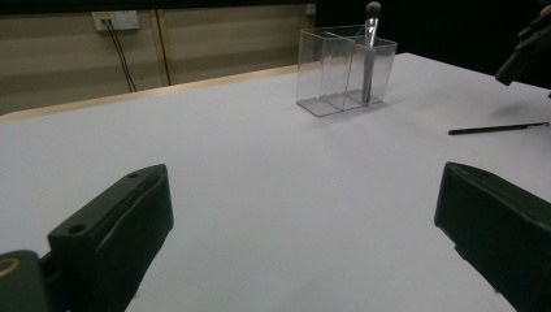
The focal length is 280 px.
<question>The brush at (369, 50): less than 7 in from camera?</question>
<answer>no</answer>
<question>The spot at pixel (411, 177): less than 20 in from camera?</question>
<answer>yes</answer>
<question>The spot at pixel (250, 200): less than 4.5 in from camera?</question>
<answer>no</answer>
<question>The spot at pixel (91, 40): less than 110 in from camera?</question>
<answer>yes</answer>
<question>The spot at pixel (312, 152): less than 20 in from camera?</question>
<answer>yes</answer>
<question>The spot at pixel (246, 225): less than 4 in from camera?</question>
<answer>no</answer>
